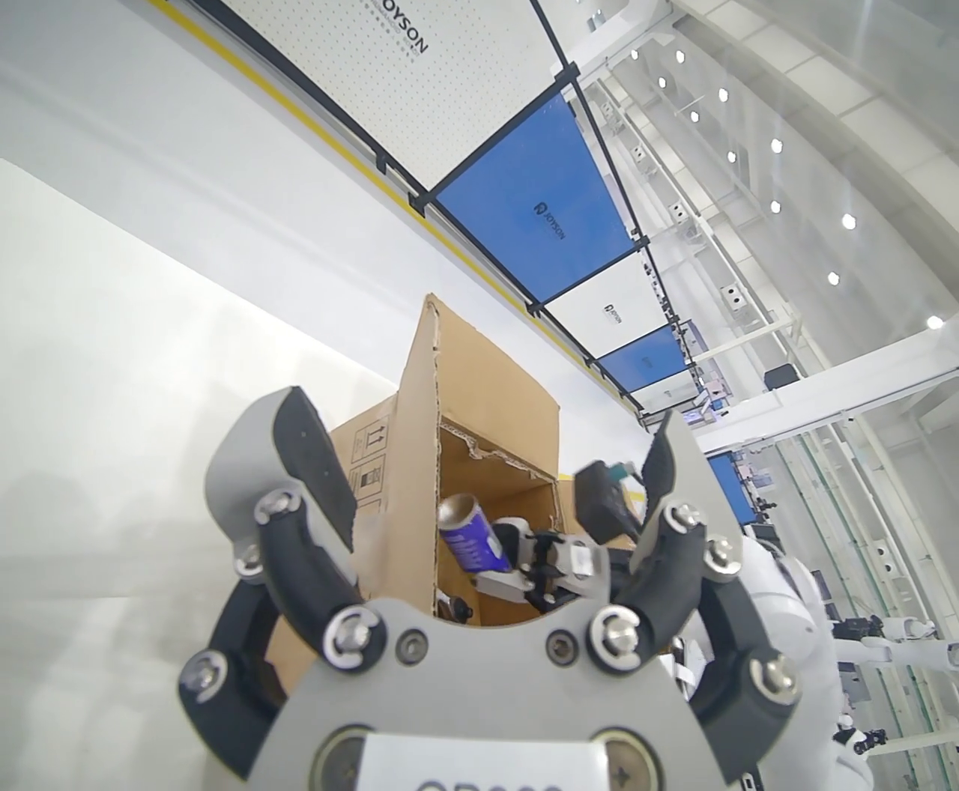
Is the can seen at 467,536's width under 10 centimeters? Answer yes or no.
Yes
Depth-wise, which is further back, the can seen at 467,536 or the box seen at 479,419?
The box
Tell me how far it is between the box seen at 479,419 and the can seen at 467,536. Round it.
0.14 meters
